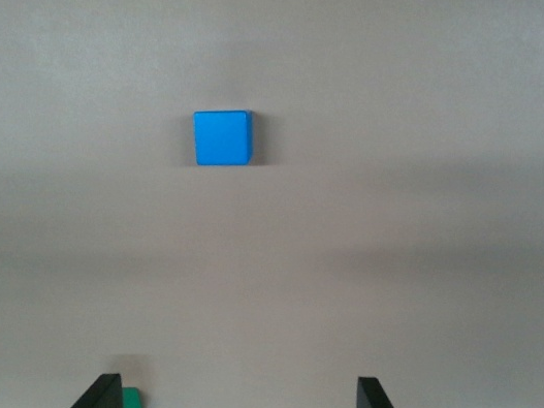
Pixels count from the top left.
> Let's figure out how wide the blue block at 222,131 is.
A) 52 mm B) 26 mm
A
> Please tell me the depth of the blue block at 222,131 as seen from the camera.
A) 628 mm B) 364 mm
B
